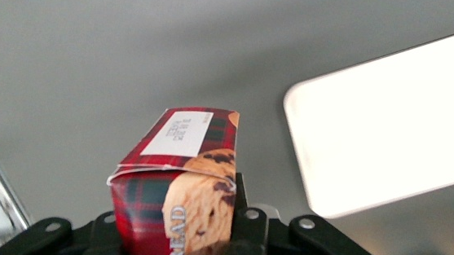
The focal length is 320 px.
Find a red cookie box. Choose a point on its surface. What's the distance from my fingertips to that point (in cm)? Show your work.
Where the fingertips would meet: pixel (189, 185), depth ≈ 16.3 cm
Red cookie box: pixel (174, 187), depth ≈ 9.5 cm
Ahead = object depth − fingertip depth = 9.5 − 16.3 = -6.8 cm
Right of the fingertips ≈ 0.0 cm
Down from the fingertips ≈ -2.1 cm
Straight-line distance = √(ahead² + right² + down²) = √((-6.8)² + 0.0² + (-2.1)²) = 7.1 cm
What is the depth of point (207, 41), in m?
0.440
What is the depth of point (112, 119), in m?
0.477
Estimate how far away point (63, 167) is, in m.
0.502
